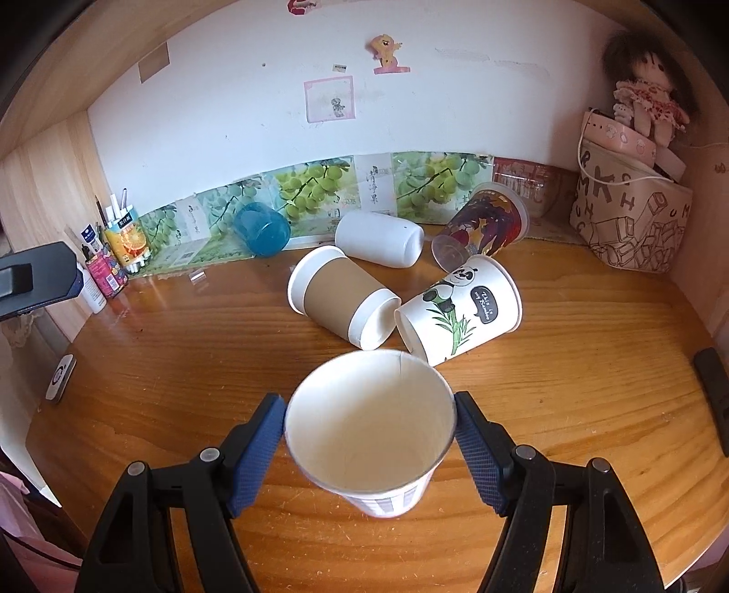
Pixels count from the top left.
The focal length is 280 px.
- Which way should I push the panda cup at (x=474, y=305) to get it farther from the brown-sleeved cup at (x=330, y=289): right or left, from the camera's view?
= right
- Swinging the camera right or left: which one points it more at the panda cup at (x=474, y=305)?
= right
